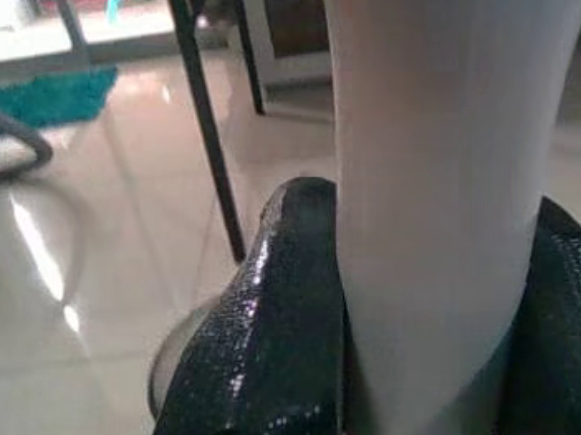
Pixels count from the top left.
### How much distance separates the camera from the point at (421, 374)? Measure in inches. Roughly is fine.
~3 inches

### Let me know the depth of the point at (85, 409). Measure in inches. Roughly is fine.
~38 inches

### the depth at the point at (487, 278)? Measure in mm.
~61 millimetres

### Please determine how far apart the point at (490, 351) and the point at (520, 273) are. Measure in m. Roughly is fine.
~0.01 metres

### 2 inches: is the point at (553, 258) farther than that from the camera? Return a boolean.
true

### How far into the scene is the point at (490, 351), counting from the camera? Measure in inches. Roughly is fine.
~3 inches

